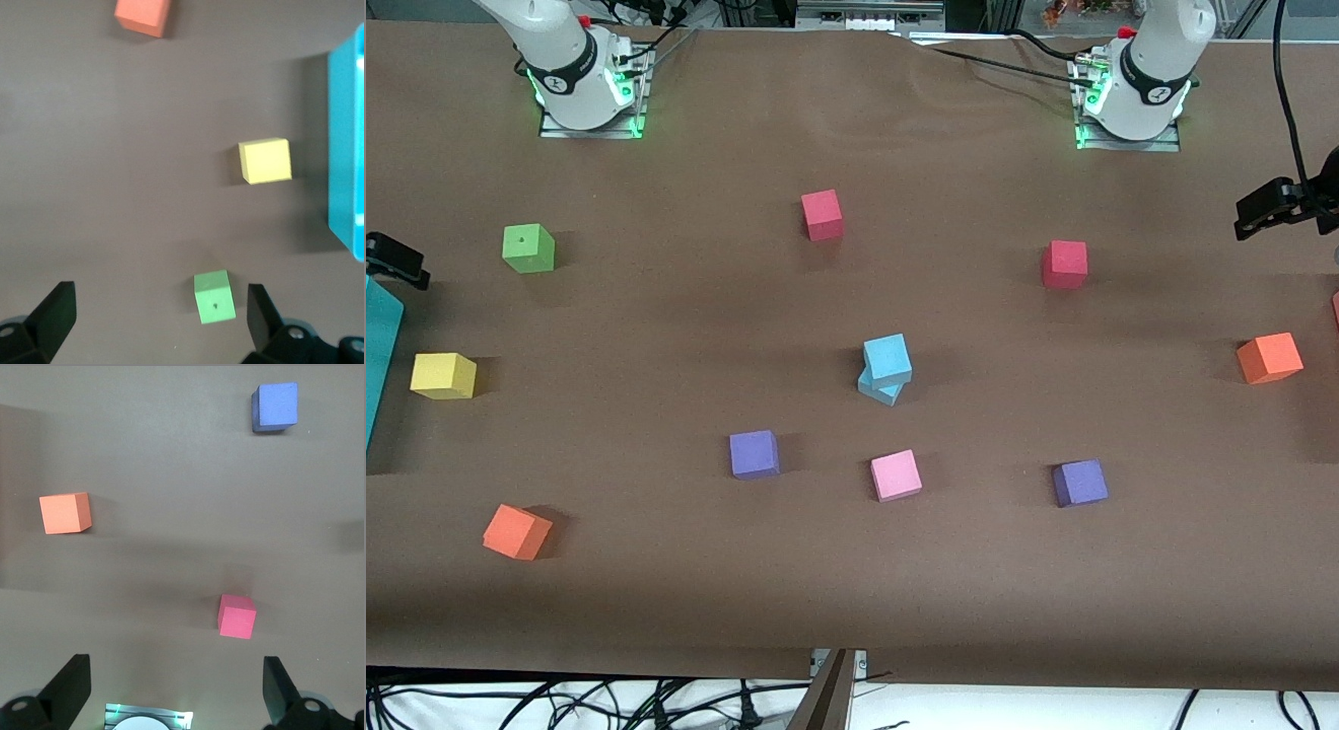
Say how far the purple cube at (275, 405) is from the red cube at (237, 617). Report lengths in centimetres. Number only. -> 35.7
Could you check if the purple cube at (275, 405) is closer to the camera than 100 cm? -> Yes.
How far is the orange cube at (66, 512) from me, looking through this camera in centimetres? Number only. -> 49.1
